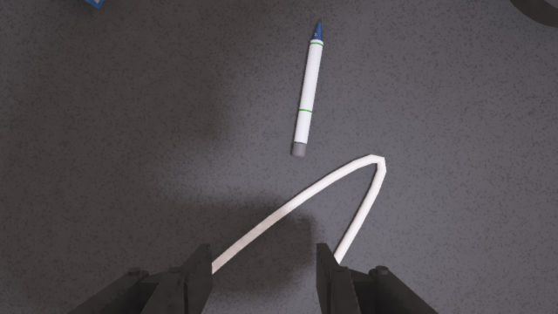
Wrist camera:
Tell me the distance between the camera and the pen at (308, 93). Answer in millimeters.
206
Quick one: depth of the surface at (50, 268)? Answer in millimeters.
204
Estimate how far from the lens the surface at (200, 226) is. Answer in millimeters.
208
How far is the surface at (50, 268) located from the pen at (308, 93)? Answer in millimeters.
184
